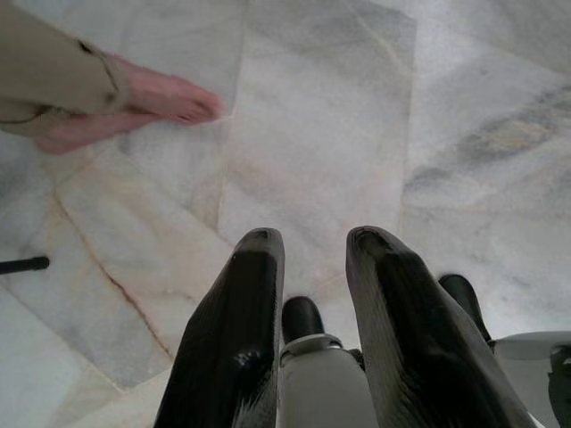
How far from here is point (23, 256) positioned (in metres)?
0.66

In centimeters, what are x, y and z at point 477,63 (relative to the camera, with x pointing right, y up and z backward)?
(35.1, 28.9, -67.7)

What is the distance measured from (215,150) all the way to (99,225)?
0.25m

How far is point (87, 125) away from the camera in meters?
0.61

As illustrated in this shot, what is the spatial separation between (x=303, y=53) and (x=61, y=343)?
690mm

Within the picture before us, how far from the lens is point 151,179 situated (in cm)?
66.7

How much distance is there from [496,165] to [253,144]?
44.4 cm

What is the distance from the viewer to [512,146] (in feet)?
2.17

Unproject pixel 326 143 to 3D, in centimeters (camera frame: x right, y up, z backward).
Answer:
(6.6, 13.6, -66.7)

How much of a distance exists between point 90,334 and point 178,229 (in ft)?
0.80

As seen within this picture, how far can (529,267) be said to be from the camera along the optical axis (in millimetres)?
643

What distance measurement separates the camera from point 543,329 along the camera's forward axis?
634mm

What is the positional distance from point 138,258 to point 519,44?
2.663 feet

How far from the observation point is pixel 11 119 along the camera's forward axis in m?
0.50

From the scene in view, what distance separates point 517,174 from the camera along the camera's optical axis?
2.157 feet

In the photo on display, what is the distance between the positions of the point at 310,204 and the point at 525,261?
0.39 metres

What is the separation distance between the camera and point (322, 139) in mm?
668

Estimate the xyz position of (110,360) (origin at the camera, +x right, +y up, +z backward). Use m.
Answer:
(-0.320, -0.254, -0.643)
